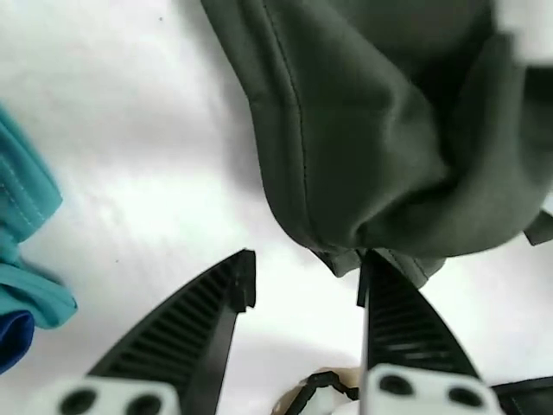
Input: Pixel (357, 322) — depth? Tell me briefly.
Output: From the lens, pixel (357, 322) is about 21.7 cm away.
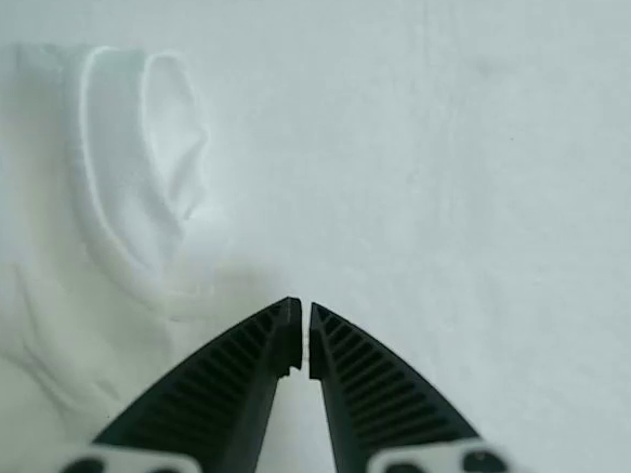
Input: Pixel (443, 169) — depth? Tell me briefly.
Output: From the lens, pixel (443, 169) is about 15.2 cm away.
